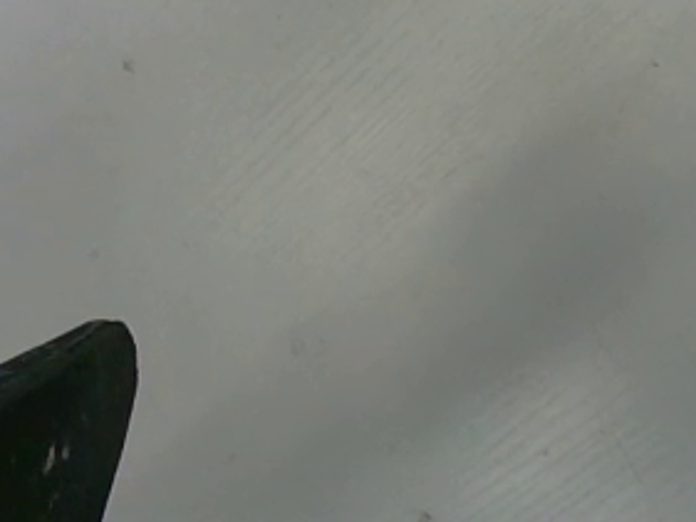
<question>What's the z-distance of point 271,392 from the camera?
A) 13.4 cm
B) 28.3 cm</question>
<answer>B) 28.3 cm</answer>
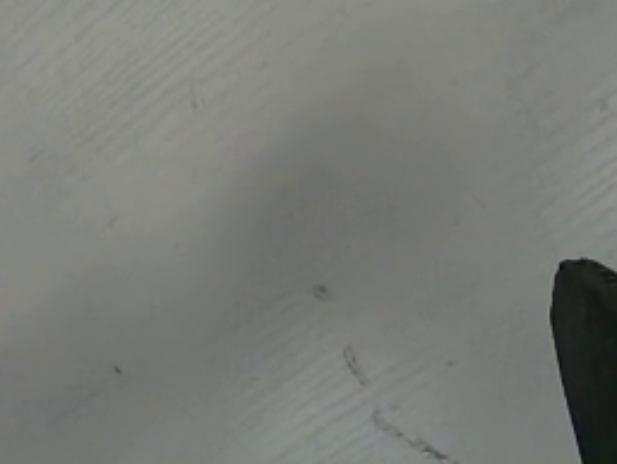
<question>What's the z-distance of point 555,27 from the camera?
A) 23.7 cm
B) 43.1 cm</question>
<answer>A) 23.7 cm</answer>
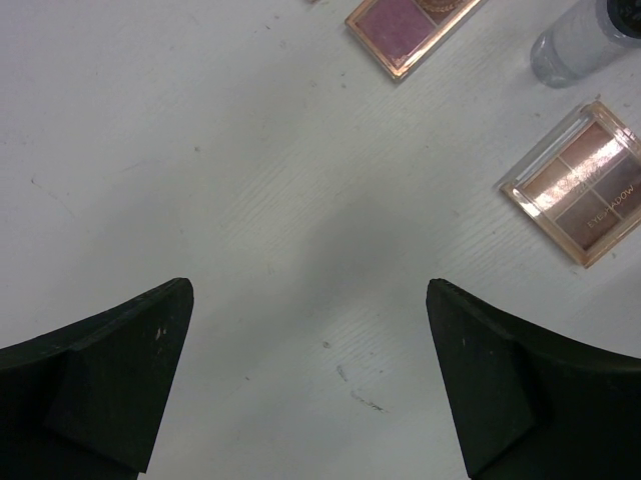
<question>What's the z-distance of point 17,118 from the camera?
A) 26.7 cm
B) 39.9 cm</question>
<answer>A) 26.7 cm</answer>
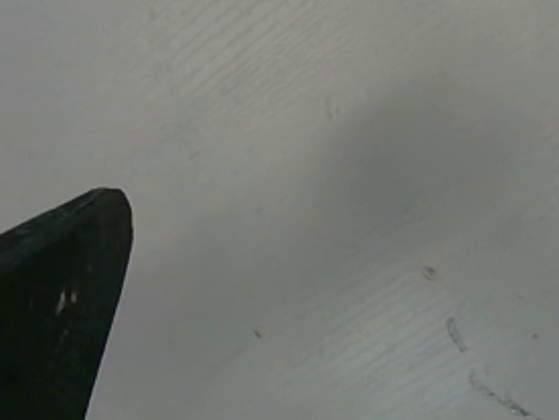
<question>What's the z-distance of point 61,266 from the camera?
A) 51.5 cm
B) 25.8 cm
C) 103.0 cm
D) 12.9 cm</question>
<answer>D) 12.9 cm</answer>
